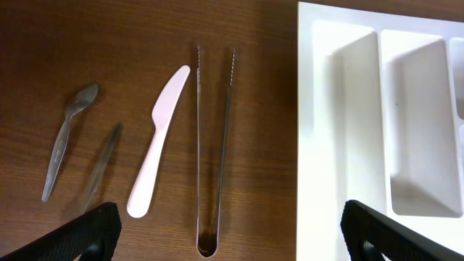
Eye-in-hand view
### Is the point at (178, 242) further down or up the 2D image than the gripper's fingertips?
Down

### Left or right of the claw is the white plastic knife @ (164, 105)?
Left

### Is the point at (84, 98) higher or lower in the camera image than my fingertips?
Higher

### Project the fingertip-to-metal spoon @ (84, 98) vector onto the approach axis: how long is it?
6.9 inches

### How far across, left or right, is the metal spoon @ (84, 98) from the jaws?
Left: 6.4 inches

